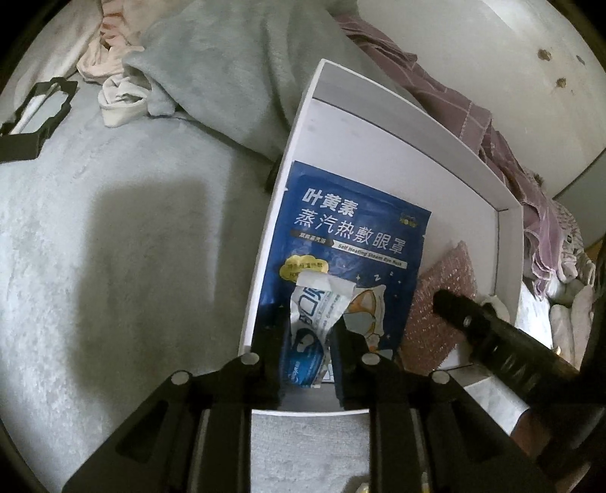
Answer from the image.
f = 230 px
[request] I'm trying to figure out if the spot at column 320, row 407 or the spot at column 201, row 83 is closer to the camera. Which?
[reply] the spot at column 320, row 407
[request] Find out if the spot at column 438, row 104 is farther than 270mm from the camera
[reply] no
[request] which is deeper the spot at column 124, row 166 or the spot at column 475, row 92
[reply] the spot at column 475, row 92
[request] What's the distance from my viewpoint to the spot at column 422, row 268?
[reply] 157mm
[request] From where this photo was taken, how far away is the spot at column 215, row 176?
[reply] 164mm
